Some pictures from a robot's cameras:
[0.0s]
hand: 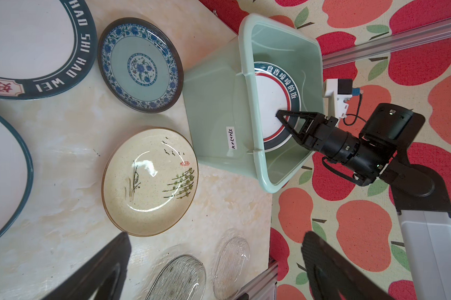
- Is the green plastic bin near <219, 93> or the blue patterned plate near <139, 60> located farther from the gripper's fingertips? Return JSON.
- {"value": "blue patterned plate"}
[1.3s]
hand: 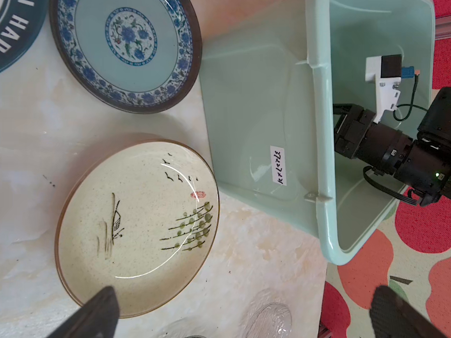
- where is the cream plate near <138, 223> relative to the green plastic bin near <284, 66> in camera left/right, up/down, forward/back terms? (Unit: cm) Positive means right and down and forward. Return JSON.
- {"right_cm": -15.5, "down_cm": 14.5, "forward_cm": 6.7}
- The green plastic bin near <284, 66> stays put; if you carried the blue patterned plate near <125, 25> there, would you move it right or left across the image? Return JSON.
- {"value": "right"}
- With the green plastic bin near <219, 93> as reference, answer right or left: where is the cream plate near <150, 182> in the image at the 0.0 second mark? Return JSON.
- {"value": "left"}
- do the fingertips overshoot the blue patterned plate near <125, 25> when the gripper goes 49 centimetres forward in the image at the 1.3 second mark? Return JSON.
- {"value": true}
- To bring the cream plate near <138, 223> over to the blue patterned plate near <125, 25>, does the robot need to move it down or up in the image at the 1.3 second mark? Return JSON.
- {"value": "up"}
